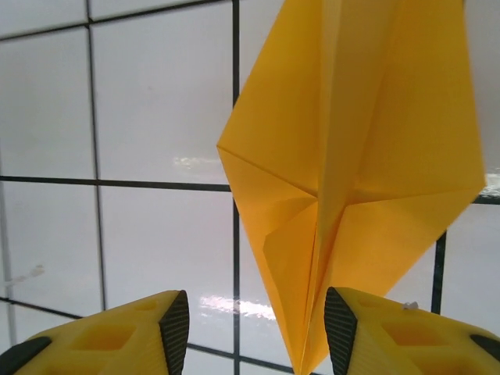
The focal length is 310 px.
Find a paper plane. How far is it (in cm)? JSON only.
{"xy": [351, 156], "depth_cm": 12.8}
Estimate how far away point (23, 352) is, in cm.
5.8
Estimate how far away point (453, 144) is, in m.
0.123
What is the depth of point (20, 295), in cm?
24.4
